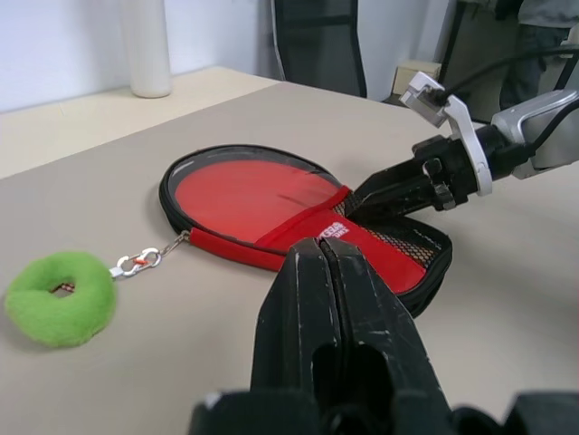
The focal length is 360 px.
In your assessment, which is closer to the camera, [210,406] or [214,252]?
[210,406]

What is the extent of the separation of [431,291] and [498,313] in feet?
0.21

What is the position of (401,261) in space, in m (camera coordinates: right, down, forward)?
(0.086, 0.031, 0.273)

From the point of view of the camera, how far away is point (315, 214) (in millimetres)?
321

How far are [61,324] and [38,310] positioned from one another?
0.052ft

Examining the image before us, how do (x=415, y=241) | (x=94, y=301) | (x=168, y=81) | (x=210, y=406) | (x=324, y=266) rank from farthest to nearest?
(x=168, y=81) → (x=415, y=241) → (x=94, y=301) → (x=324, y=266) → (x=210, y=406)

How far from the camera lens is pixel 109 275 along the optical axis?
23.9cm

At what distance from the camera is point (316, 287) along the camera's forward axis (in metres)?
0.07

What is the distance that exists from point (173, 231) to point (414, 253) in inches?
8.18

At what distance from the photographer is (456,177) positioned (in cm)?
28.2

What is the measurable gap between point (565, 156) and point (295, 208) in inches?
8.77

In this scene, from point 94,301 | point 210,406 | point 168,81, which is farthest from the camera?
point 168,81

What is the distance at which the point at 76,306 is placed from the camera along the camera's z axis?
0.21 metres

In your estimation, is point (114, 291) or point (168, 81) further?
point (168, 81)

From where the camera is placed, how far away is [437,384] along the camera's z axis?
2.37 inches

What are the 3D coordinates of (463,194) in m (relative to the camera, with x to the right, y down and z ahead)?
(0.143, -0.021, 0.288)

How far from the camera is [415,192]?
11.62 inches

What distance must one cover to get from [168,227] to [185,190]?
4.2 cm

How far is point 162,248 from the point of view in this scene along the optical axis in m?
0.30

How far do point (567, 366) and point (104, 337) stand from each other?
305 mm

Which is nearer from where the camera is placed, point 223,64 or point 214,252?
point 214,252

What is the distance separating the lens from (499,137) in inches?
11.15

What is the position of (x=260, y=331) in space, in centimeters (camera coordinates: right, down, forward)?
(-0.6, 2.2, 7.1)
